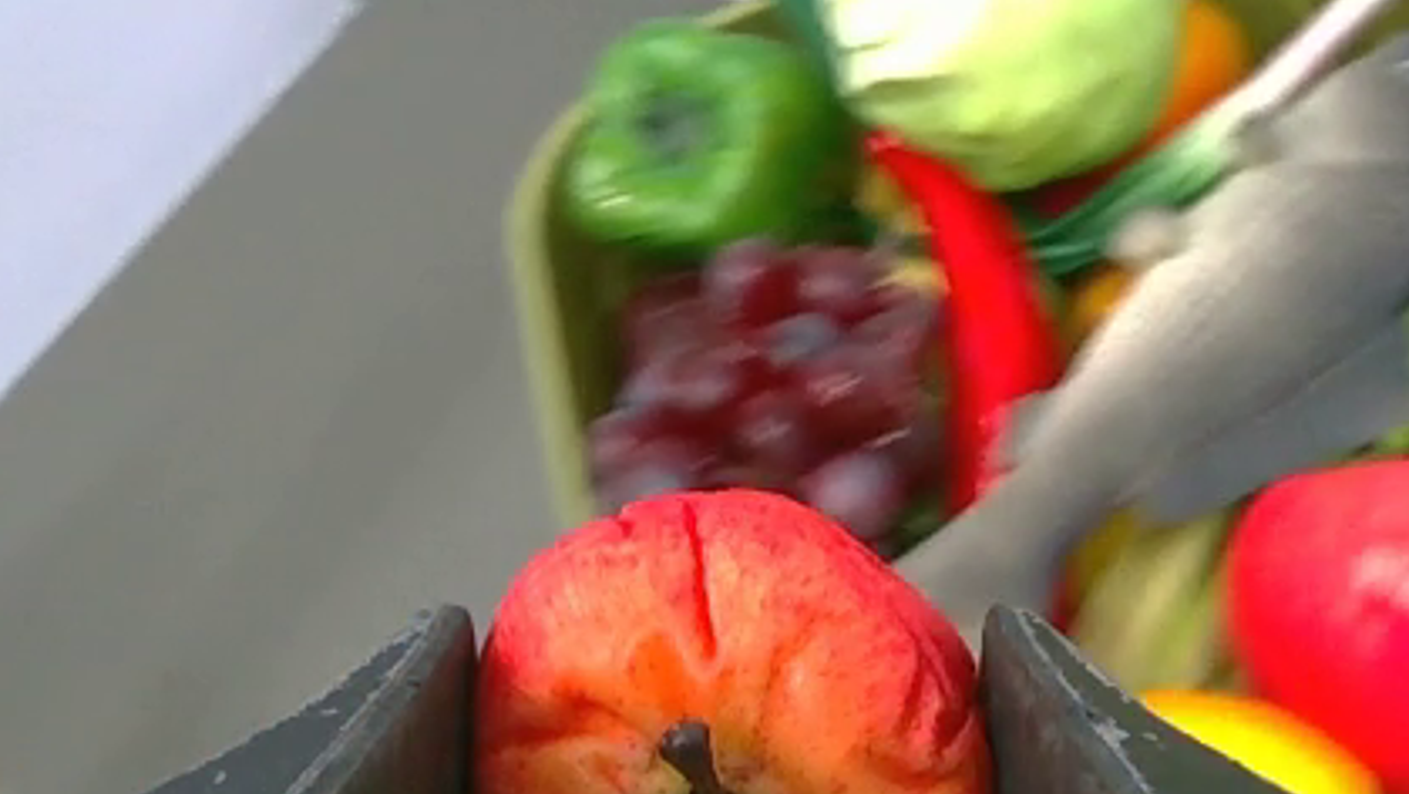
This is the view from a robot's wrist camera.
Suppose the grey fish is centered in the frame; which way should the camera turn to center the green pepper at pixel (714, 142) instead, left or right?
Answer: Left.
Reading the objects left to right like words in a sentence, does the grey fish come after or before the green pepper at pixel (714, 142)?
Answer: After.
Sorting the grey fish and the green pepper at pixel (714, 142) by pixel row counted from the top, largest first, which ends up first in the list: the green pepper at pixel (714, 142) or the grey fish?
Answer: The grey fish.
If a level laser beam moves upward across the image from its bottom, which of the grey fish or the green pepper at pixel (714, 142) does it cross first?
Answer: The grey fish.
